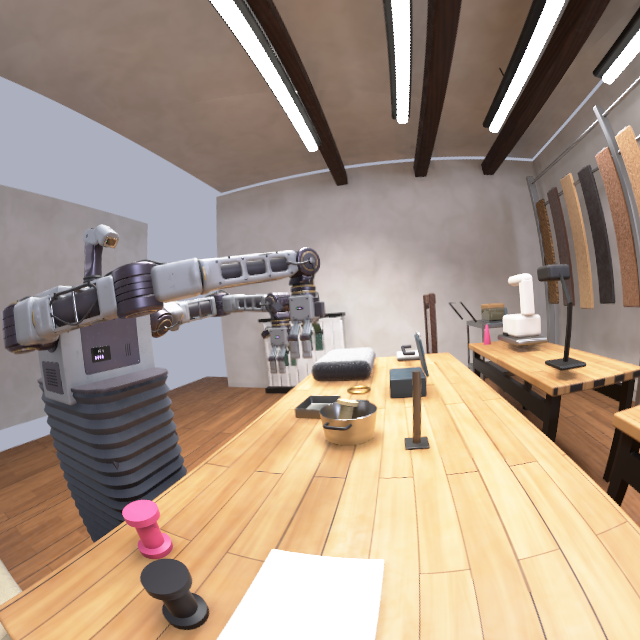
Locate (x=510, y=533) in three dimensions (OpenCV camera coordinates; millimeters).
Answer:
(326, 365, 330)

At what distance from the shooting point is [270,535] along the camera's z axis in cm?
43.2

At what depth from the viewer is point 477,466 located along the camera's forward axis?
0.57 m

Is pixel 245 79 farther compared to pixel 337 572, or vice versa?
pixel 245 79

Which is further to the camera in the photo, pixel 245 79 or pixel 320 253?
pixel 320 253

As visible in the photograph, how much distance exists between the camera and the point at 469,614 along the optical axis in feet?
0.66

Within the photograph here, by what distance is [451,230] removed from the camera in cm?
377.1

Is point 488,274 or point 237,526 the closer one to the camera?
point 237,526

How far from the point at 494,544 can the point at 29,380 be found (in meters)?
4.91

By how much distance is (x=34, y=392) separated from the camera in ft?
8.62

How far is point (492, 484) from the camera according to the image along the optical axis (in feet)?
1.60

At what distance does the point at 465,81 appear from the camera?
2.07 metres

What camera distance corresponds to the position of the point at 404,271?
3966mm

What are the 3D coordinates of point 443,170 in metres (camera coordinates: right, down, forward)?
(1.853, -2.243, 3.730)

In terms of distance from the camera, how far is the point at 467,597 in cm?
23.3

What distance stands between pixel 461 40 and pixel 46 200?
18.438 ft

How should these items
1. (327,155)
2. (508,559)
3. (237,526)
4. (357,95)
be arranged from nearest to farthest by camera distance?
(508,559) < (237,526) < (357,95) < (327,155)

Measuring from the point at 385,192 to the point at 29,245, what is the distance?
537.2 centimetres

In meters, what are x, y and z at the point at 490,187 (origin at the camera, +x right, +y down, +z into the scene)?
(2.563, -1.992, 3.573)

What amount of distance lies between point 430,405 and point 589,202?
251.7cm

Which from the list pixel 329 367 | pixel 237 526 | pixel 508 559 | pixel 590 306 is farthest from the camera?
pixel 590 306

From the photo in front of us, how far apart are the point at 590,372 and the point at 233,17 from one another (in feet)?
9.01

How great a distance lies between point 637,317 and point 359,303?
11.832 ft
